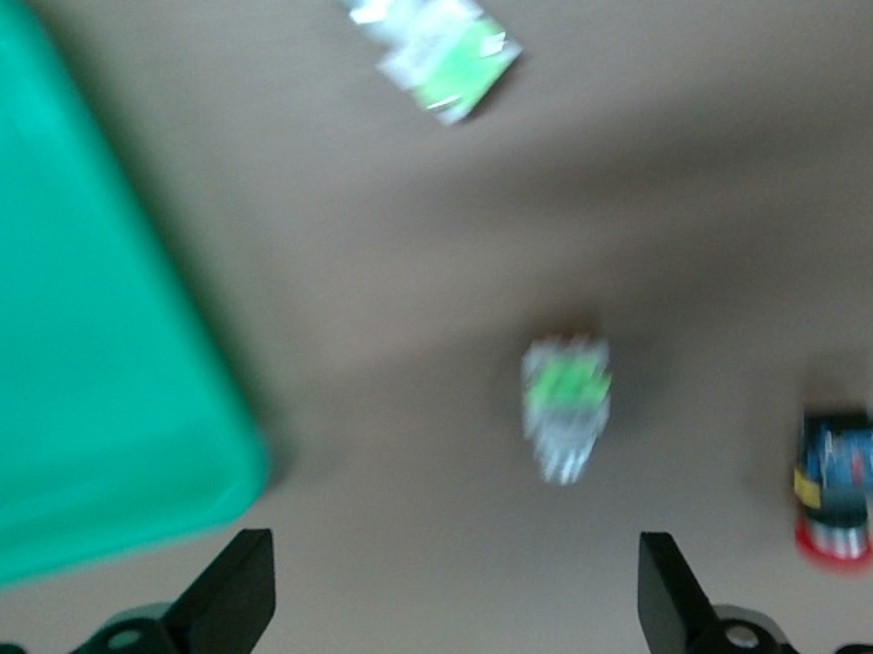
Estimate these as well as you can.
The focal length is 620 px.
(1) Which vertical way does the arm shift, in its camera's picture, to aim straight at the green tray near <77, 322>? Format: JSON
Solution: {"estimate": "up"}
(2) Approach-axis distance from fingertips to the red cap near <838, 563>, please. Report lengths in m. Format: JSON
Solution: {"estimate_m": 0.161}
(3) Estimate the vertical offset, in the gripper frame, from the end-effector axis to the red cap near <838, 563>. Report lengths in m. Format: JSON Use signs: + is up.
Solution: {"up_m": -0.089}
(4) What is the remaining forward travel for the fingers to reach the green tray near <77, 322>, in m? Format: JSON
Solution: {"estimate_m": 0.150}
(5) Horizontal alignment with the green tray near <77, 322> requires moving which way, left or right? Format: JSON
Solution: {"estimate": "left"}
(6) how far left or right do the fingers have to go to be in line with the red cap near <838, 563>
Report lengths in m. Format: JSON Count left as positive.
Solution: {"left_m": -0.194}
